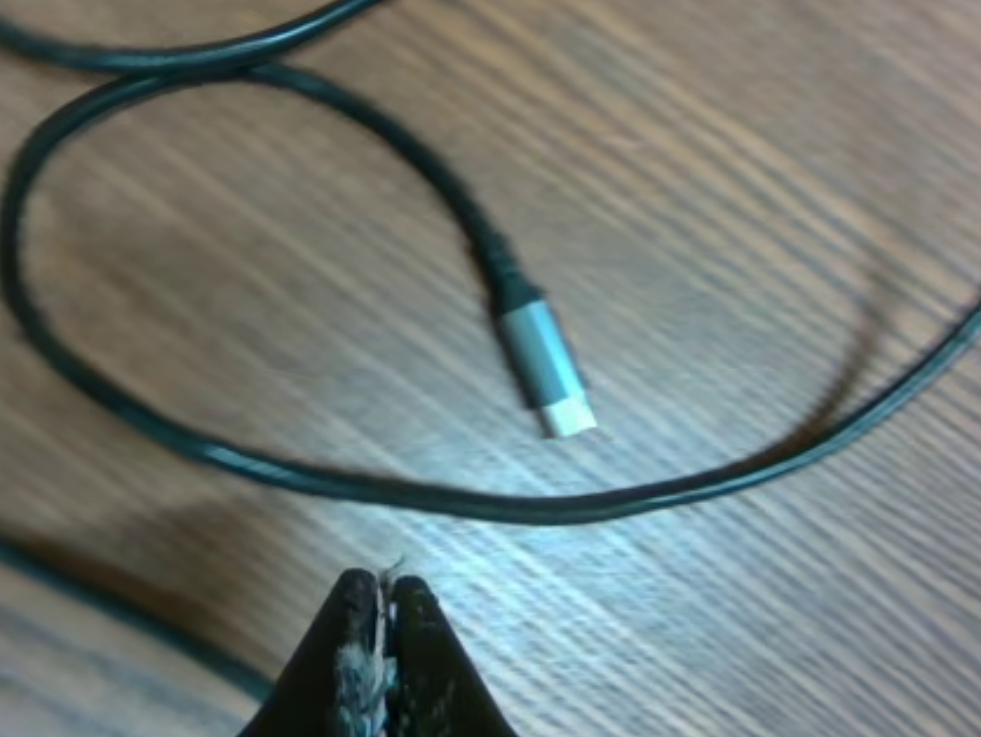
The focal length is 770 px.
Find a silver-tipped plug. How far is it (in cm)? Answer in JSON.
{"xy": [538, 350], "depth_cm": 15.4}
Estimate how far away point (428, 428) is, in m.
0.152
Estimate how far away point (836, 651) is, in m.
0.159
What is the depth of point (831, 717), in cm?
15.6
